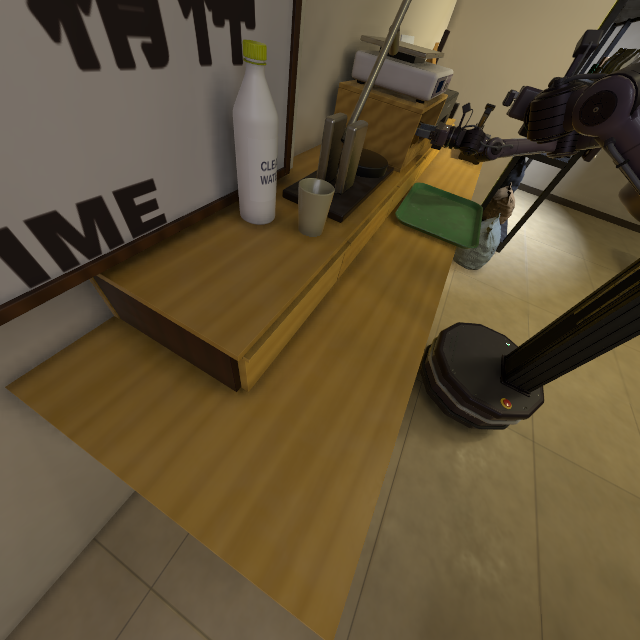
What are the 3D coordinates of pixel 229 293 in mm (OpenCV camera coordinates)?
(-149, -44, 428)

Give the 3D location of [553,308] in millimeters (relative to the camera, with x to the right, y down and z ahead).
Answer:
(1851, -91, 2061)

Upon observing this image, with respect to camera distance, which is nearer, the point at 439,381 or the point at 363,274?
the point at 363,274

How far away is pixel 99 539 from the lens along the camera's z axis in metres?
0.85

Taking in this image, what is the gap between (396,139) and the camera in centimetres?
83.9

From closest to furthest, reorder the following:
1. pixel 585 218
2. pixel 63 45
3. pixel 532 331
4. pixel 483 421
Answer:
pixel 63 45
pixel 483 421
pixel 532 331
pixel 585 218

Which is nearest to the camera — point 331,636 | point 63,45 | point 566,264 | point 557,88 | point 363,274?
point 63,45

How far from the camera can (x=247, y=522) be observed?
1.194 feet

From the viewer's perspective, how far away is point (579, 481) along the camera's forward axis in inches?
48.41

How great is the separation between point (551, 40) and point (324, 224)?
86.64 inches

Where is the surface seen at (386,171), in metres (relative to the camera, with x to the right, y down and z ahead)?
(0.211, -0.472, 0.827)

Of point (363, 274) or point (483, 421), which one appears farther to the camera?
point (483, 421)

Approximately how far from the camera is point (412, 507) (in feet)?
3.44

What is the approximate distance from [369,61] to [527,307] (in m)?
2.02

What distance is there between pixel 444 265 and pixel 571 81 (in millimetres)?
490

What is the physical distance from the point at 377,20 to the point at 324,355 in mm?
1178

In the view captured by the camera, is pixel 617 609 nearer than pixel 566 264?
Yes

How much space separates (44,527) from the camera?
0.64m

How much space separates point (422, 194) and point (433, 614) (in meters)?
1.58

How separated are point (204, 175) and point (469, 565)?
4.885 feet

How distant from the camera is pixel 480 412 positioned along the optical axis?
1.15m

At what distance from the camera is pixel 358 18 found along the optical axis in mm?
797

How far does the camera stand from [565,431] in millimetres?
1385
